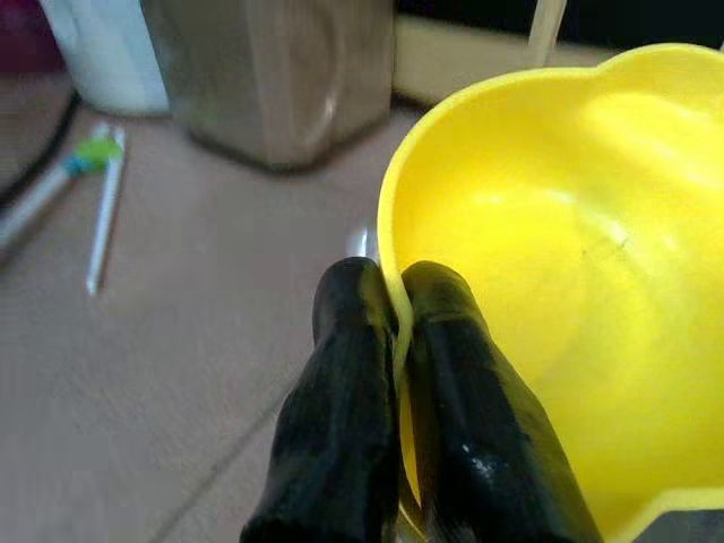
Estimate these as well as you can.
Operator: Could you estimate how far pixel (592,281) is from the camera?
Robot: 14.6 cm
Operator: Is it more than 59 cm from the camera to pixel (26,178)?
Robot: No
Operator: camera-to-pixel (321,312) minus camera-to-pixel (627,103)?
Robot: -6.5 cm
